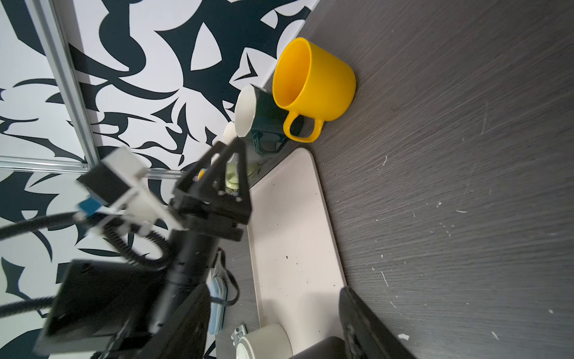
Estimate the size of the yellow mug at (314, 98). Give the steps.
Real size ≈ 11.3 cm
Opposite edges: (274, 74), (341, 114)
Size in pixels = √((341 - 274)² + (114 - 74)²) = 78 px
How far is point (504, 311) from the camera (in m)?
0.167
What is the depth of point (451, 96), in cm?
20.3
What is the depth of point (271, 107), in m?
0.329
